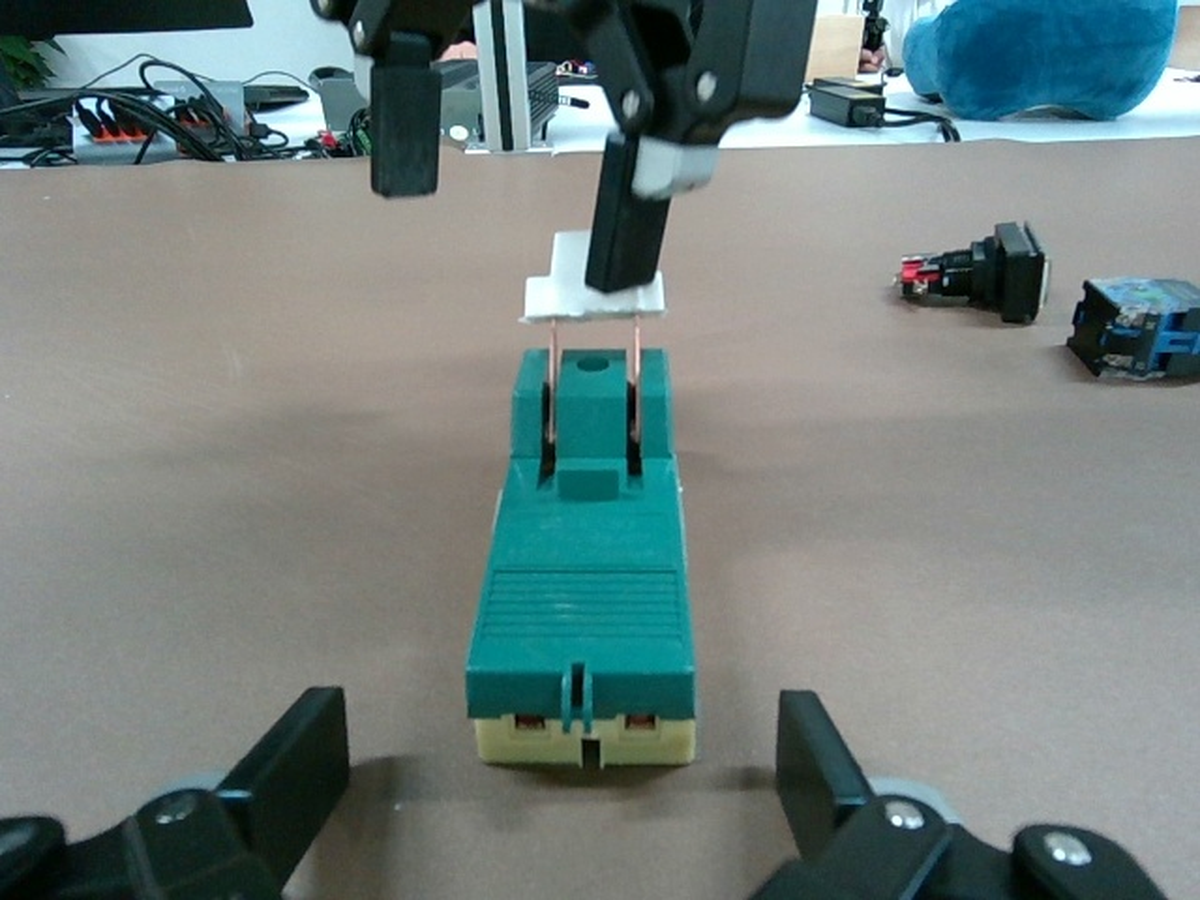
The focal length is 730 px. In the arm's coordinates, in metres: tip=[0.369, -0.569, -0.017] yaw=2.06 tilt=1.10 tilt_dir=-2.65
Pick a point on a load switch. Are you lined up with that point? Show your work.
Load switch: at (585, 565)
Spot straight below the gripper: (560, 732)
Offset right in the picture: about 0.007 m
Offset up in the picture: about 0.012 m
Picture right, in the arm's axes = (cos(yaw), sin(yaw)) = (cos(2.06), sin(2.06)) = (-0.470, 0.883)
Picture up, in the arm's axes = (-sin(yaw), cos(yaw)) = (-0.883, -0.470)
Move = offset right * picture right + offset up * picture up = 0.007 * (-0.470, 0.883) + 0.012 * (-0.883, -0.470) = (-0.014, 0.001) m
Goal = tip + move = (0.369, -0.569) + (-0.014, 0.001) = (0.355, -0.568) m
Distance to move = sqrt((-0.014)^2 + 0.001^2) = 0.014 m
Lined up (within 0.02 m)? 0.014 < 0.02, so yes
